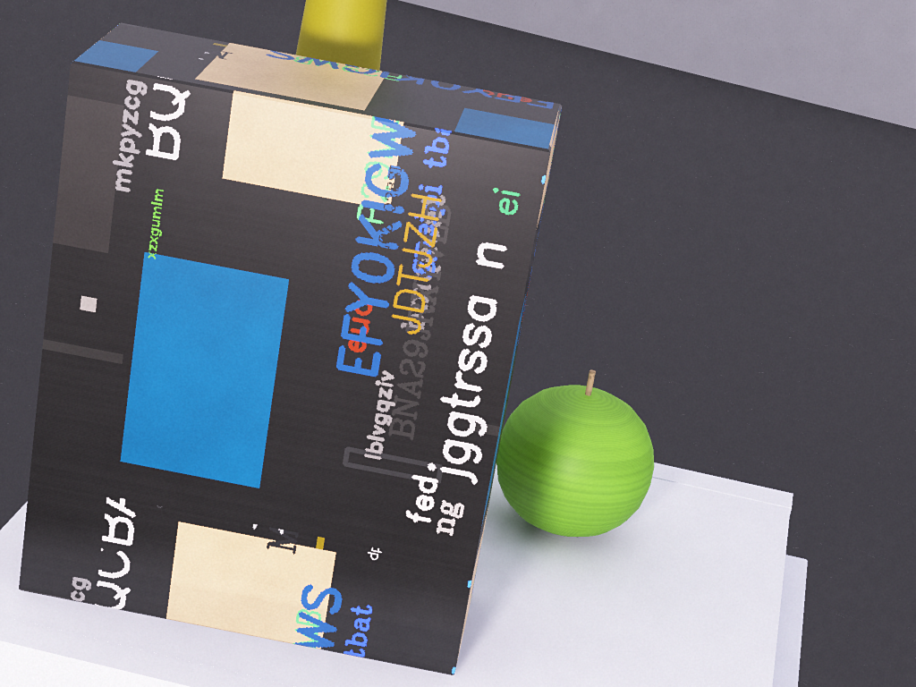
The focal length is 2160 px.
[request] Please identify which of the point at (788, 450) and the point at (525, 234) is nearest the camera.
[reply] the point at (525, 234)
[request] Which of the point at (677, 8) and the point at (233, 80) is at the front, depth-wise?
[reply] the point at (233, 80)
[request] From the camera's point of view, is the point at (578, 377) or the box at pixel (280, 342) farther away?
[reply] the point at (578, 377)
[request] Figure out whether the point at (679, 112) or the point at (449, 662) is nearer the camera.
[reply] the point at (449, 662)
